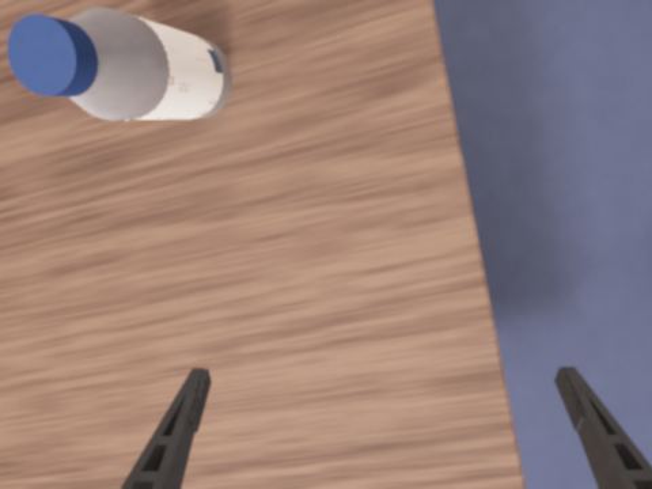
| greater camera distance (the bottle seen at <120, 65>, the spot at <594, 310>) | the spot at <594, 310> |
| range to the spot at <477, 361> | 32.6cm |
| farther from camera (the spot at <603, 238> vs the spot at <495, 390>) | the spot at <603, 238> |
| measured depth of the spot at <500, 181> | 94.1cm |
